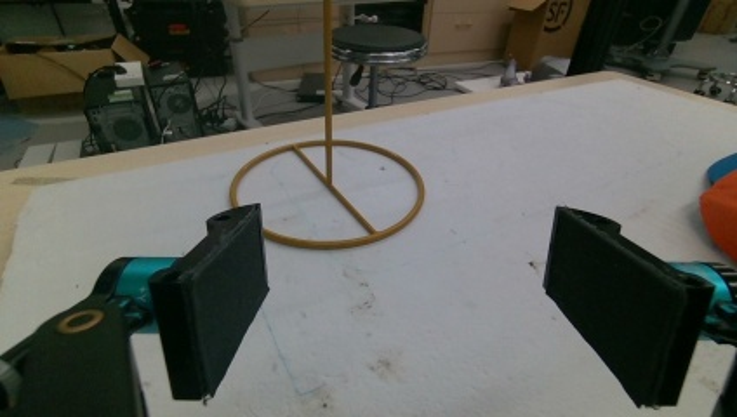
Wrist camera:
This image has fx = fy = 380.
What distance is there between point 717,79 and point 438,25? Answer in m. Format: JSON
Answer:
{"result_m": 2.04}
How far back from the lens is point 506,23? Answer in m. Format: JSON
Answer:
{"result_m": 3.00}
Depth estimate for point 252,79, please. Answer in m. Format: JSON
Answer:
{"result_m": 2.51}
How far is point 717,79 from where the picture was taken? Answer in m. Format: JSON
Answer:
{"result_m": 2.71}
